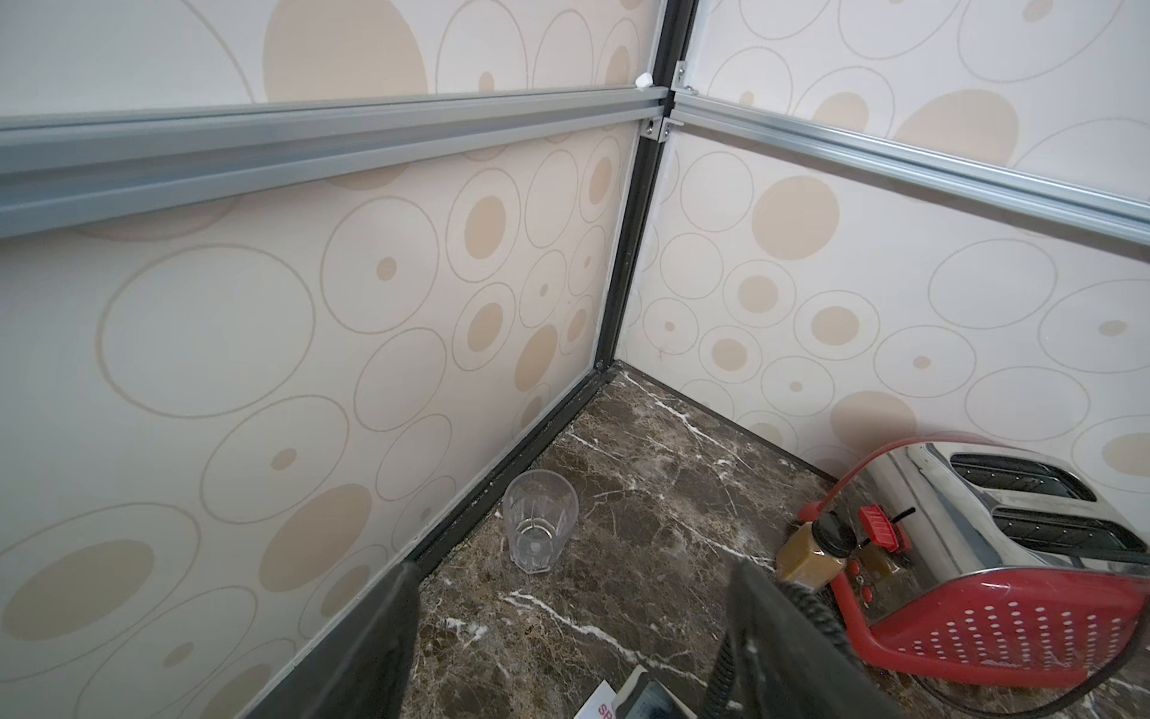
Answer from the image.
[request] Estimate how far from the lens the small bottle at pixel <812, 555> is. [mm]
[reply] 454 mm, roughly.
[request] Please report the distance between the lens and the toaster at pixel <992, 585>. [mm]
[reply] Around 353 mm.
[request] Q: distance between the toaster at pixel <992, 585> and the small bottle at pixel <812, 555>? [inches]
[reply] Close to 5.6 in.
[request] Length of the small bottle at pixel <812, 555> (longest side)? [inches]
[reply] 3.8 in or so.
